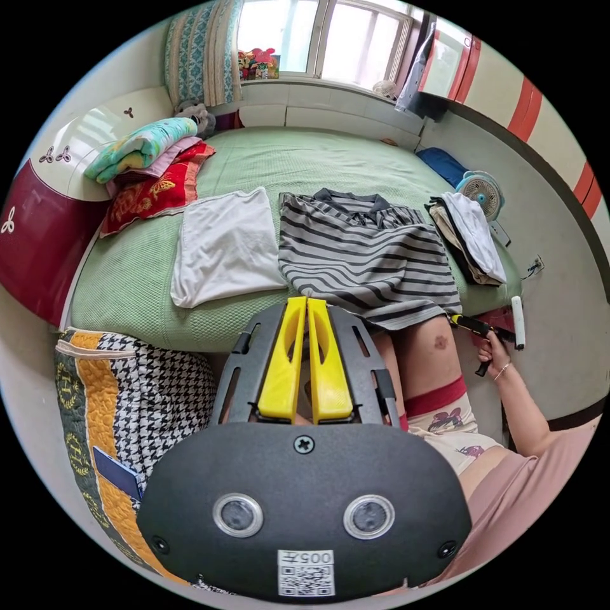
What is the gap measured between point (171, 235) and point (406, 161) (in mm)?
1844

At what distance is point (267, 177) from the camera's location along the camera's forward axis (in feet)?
2.22

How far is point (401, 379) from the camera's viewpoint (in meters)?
0.43

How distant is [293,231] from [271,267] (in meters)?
0.14

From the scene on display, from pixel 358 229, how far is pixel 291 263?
0.894 feet

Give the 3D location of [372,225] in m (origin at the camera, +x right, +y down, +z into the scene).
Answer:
(0.241, -0.309, 0.598)

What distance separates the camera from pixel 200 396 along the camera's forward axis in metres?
0.57

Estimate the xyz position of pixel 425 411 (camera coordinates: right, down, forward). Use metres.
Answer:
(0.317, 0.276, 0.369)

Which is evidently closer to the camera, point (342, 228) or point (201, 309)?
point (201, 309)

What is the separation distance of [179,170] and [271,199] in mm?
521

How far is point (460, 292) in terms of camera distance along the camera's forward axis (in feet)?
1.80

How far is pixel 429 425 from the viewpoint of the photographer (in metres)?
0.35

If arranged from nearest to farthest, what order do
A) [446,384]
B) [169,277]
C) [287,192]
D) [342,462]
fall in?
[342,462] < [446,384] < [169,277] < [287,192]

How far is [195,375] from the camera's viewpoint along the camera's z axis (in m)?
0.57

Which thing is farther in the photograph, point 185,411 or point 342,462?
point 185,411

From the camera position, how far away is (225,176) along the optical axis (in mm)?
681

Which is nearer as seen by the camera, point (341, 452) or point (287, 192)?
point (341, 452)

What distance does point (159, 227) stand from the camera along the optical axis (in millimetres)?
503

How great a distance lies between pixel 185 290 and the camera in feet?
1.29

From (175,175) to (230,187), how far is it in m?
0.29

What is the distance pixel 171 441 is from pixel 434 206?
1.37m

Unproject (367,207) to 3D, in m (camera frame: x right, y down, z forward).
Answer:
(0.248, -0.414, 0.642)

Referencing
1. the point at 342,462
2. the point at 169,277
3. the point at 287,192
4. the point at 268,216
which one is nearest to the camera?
the point at 342,462
